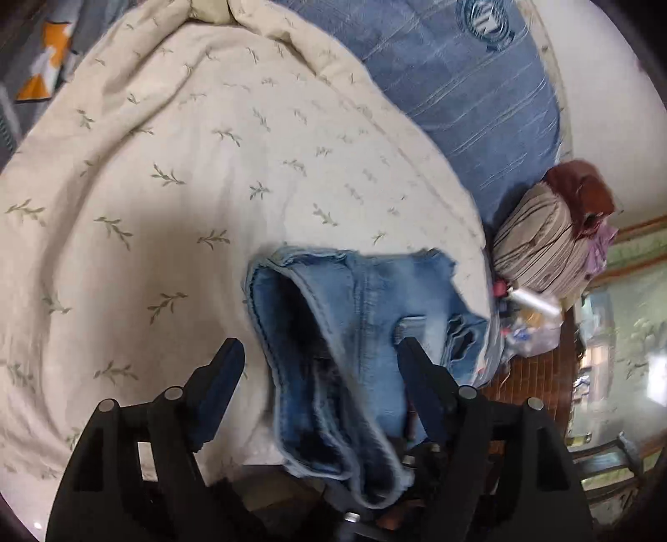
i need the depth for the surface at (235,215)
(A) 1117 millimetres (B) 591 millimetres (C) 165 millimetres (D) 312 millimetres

C

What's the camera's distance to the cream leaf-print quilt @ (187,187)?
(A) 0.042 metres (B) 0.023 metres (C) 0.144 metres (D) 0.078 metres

C

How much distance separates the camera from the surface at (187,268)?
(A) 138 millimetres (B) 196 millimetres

A

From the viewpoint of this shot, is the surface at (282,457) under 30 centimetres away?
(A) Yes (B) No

A

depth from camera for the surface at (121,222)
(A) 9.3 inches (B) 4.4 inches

B

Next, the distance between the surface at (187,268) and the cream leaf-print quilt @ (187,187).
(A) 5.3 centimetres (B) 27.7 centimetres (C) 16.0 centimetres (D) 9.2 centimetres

A

